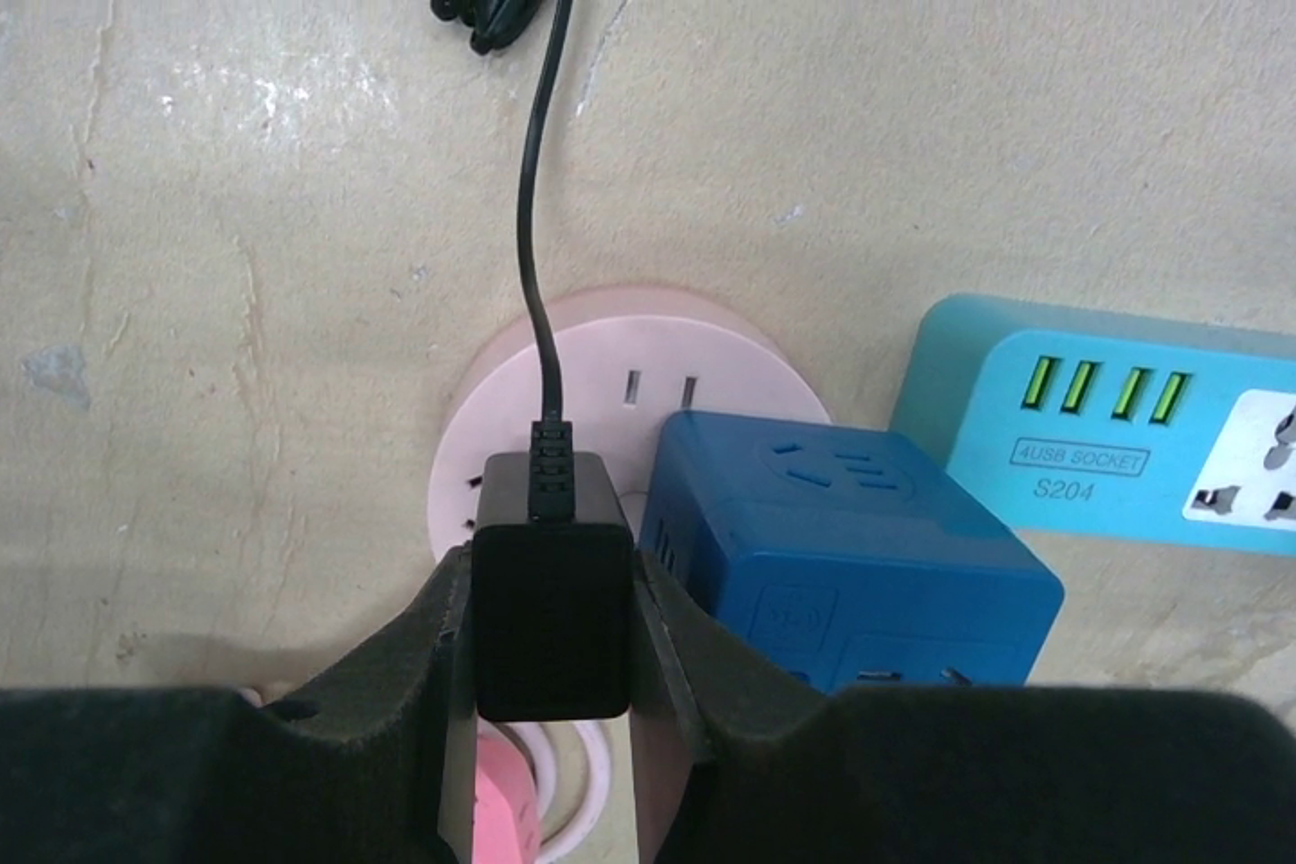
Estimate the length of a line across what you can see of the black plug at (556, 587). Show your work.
True size ≈ 2.6 cm
Edges: (472, 587), (630, 587)
Size in the image = 630 - 472 = 158 px
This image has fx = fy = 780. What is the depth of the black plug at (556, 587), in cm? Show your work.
Depth = focal length * true size / size in the image = 780 * 2.6 / 158 = 12.8 cm
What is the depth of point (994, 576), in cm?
12.9
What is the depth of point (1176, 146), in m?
0.18
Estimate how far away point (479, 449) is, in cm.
17.9
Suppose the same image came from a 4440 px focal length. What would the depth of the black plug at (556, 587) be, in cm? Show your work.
Depth = focal length * true size / size in the image = 4440 * 2.6 / 158 = 73.1 cm
